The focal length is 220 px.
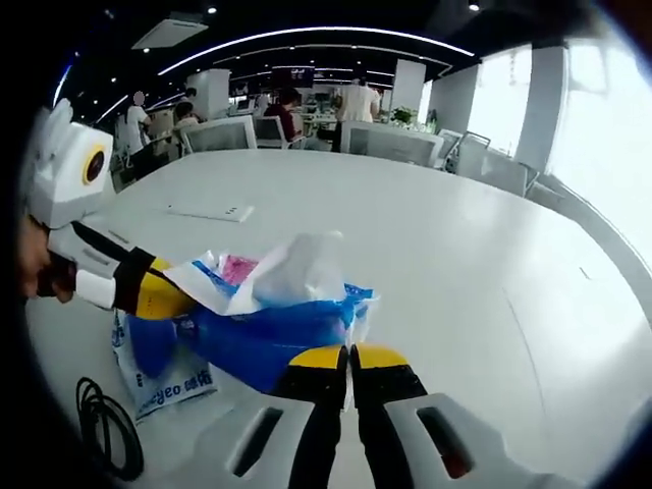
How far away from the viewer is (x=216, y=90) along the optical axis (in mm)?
2990

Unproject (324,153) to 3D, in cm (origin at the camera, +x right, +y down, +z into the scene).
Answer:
(-7.3, -39.4, 83.6)

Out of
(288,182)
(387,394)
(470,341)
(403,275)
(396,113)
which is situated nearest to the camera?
(387,394)

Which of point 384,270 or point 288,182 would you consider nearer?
point 384,270

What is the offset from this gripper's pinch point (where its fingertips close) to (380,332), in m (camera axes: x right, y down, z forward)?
(0.031, 0.037, 0.091)

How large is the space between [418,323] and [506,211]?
0.66 meters

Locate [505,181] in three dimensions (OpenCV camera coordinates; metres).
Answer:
(1.048, -0.420, 1.032)

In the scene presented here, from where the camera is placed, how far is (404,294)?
0.27 m

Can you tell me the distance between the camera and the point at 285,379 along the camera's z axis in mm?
73

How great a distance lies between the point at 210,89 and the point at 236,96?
84.0 cm

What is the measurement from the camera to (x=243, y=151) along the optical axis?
0.84 metres

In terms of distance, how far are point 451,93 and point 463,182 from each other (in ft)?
12.68

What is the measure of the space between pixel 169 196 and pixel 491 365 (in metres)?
0.77

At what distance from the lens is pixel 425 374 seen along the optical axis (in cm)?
17.8

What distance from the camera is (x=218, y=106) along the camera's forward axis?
127.83 inches

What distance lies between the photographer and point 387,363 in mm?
83

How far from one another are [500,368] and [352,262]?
25.2 cm

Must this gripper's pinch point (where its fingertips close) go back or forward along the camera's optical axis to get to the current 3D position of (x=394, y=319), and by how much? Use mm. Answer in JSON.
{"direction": "forward", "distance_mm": 106}

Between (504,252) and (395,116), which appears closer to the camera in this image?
(504,252)

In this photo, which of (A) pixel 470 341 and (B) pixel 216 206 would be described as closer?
(A) pixel 470 341

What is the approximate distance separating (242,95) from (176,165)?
11.315ft

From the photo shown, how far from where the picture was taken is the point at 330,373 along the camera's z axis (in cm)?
7.9

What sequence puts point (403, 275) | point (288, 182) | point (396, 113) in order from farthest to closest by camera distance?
1. point (396, 113)
2. point (288, 182)
3. point (403, 275)

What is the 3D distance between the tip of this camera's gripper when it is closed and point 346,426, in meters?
0.10

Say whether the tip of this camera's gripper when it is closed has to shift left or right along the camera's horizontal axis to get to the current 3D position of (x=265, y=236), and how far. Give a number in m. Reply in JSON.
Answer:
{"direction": "left", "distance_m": 0.137}

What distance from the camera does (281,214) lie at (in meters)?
0.40

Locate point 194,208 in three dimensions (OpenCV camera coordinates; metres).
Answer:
(-0.335, -0.089, 0.397)
